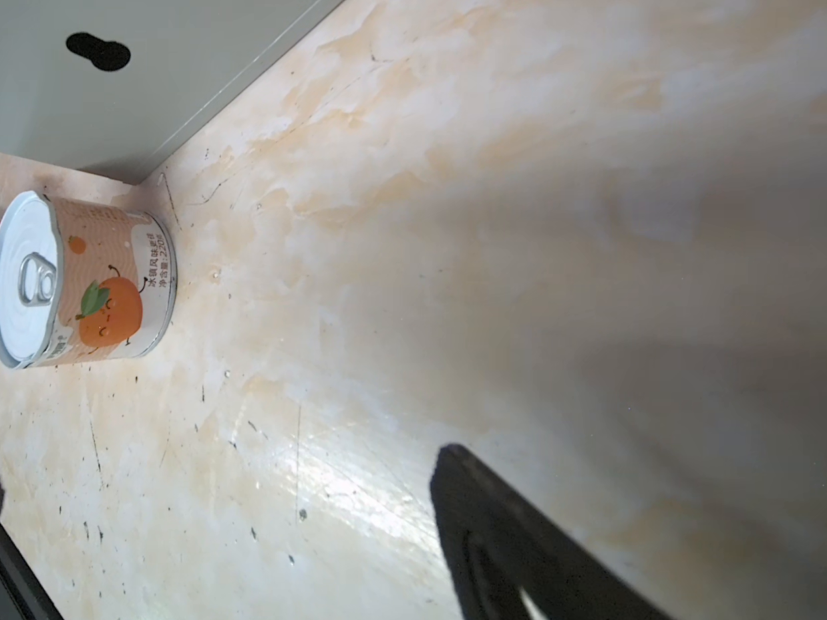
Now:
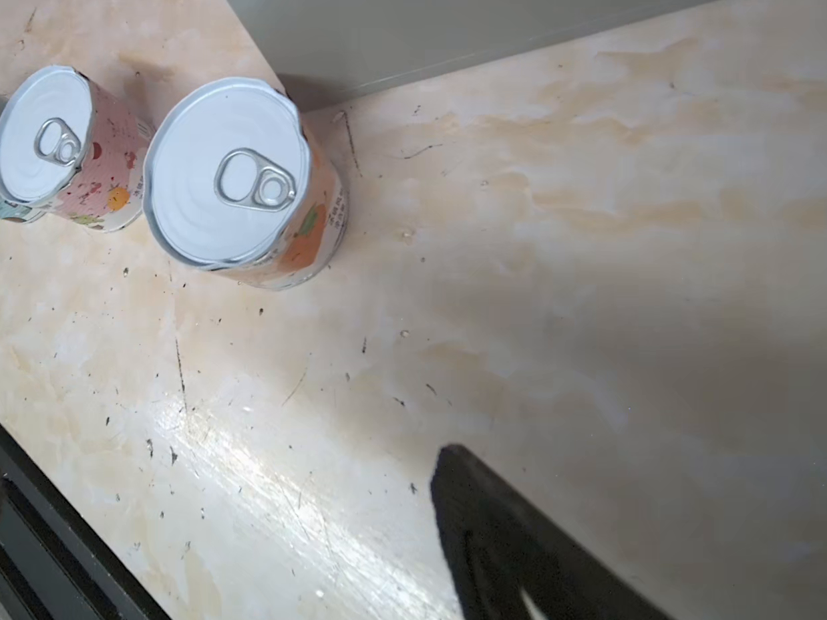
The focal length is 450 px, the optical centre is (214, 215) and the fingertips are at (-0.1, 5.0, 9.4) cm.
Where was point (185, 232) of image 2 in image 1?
[13, 337]
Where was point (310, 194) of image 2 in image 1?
[69, 279]
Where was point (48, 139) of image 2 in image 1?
out of view
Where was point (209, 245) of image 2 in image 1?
[24, 345]
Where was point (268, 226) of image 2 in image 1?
[47, 317]
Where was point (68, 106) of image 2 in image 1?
out of view
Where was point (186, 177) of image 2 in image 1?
[8, 289]
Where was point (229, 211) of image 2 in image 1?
[28, 311]
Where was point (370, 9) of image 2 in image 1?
[87, 102]
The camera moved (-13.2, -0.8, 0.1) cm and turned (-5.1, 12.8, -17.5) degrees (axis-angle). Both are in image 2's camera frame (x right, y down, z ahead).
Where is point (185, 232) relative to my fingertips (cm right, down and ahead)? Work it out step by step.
Match in image 1: (13, 337)
Lens distortion: small
Corrected for the turn = (13, 337) rotated by (5.1, -12.8, 17.5) degrees = (-144, 219)
Parallax in x = -144 - 185 = -329 px
Pixels from centre = -144 - 214 = -358 px
Depth = (focal length * move right - pixels from centre * move ahead) / parallax = (450 * (-13.2) - (-358) * 0.1) / (-329) = (-5940 - (-35.8)) / (-329) = -5904.2 / (-329) = 17.9 cm
Right of the camera = (x - centre x) * depth / focal length = (185 - 214) * 17.9 / 450 = -1.2 cm
Down from the camera = (y - centre y) * depth / focal length = (232 - 215) * 17.9 / 450 = 0.7 cm
From the fingertips = (right, down, depth) - fingertips = (-1.2, 0.7, 17.9) - (-0.1, 5.0, 9.4) = (-1.1, -4.3, 8.5) cm
Between the fingers? no
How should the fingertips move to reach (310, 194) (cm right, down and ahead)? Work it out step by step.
Match in image 1: (69, 279)
Lens distortion: small
Corrected for the turn = (69, 279) rotated by (5.1, -12.8, 17.5) degrees = (-58, 176)
Parallax in x = -58 - 310 = -368 px
Pixels from centre = -58 - 214 = -272 px
Depth = (focal length * move right - pixels from centre * move ahead) / parallax = (450 * (-13.2) - (-272) * 0.1) / (-368) = (-5940 - (-27.2)) / (-368) = -5912.8 / (-368) = 16.1 cm
Right of the camera = (x - centre x) * depth / focal length = (310 - 214) * 16.1 / 450 = 3.4 cm
Down from the camera = (y - centre y) * depth / focal length = (194 - 215) * 16.1 / 450 = -0.8 cm
From the fingertips = (right, down, depth) - fingertips = (3.4, -0.8, 16.1) - (-0.1, 5.0, 9.4) = (3.5, -5.8, 6.7) cm
Between the fingers? no
